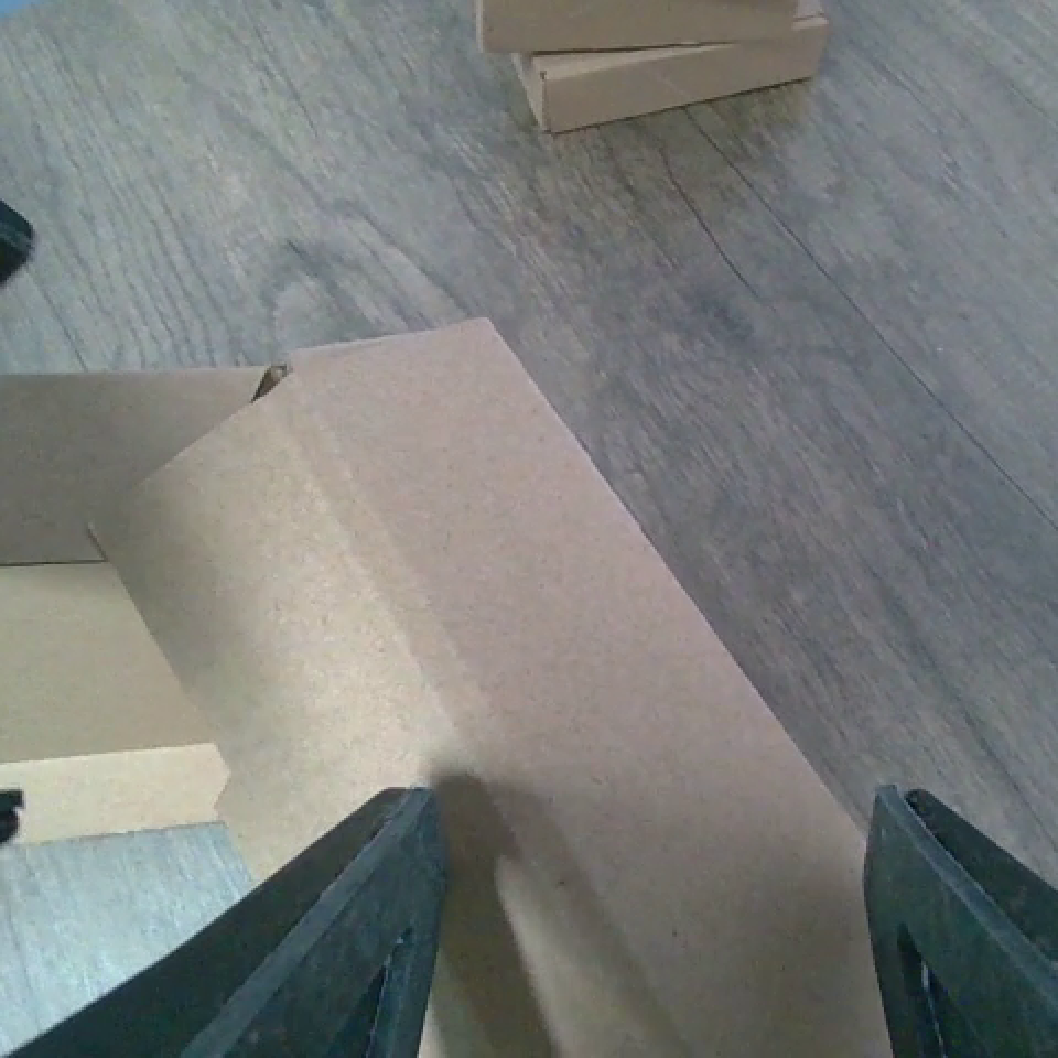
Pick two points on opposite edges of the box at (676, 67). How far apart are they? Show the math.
Physical span ≈ 13.9 cm
Endpoints: (527, 96), (828, 38)
Apparent span = √((828 − 527)² + (96 − 38)²) = 307 px
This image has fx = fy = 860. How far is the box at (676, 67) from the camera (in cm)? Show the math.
Depth = focal length × physical span ÷ apparent span = 860 × 13.9 ÷ 307 = 38.9 cm
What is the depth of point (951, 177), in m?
0.39
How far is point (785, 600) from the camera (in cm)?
31.7
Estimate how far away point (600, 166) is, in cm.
39.1
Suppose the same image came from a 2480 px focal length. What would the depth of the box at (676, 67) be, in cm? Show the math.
Depth = focal length × physical span ÷ apparent span = 2480 × 13.9 ÷ 307 = 112.3 cm
